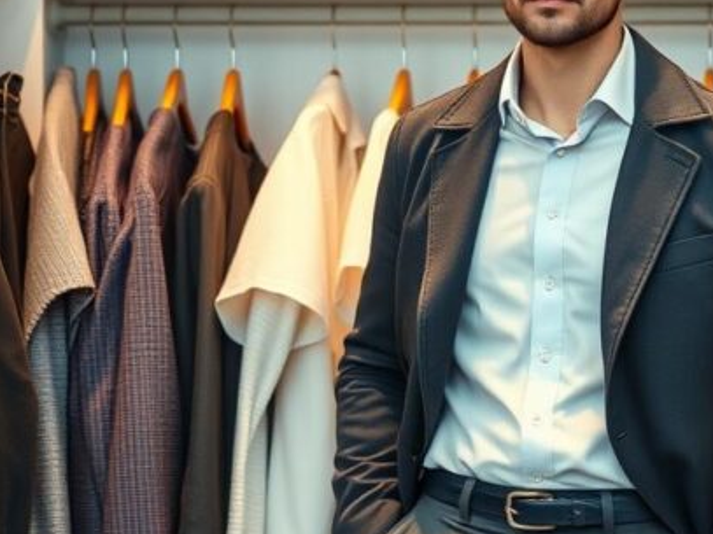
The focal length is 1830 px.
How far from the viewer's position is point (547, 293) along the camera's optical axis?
216 cm

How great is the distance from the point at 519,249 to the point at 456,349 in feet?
0.49

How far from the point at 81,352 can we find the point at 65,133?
0.42 meters

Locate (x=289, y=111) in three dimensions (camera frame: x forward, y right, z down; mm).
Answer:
(3693, -132, -313)

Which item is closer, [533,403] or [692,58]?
[533,403]

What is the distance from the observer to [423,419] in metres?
2.26

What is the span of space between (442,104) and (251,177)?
1.04 metres

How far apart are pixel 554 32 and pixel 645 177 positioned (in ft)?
0.67

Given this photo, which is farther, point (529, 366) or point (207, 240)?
point (207, 240)

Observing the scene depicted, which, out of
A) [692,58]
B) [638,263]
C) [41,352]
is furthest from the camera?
[692,58]

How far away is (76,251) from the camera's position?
302 cm

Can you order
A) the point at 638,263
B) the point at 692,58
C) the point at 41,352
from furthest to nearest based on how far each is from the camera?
the point at 692,58, the point at 41,352, the point at 638,263

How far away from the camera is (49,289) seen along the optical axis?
9.82 ft

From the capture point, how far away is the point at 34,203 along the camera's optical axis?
307 centimetres

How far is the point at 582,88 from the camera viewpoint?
7.29ft

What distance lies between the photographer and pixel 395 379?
2425 mm

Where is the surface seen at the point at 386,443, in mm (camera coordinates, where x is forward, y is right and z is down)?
(2362, 39, 226)

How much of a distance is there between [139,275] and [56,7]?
2.47 ft

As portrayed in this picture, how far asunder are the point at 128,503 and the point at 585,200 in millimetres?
1166

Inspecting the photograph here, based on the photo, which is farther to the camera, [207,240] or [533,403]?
[207,240]

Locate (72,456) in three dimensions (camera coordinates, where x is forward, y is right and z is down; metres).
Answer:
(3.10, -0.46, 0.31)

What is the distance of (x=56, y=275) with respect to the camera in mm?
2996

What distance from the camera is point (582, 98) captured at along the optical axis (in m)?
2.22
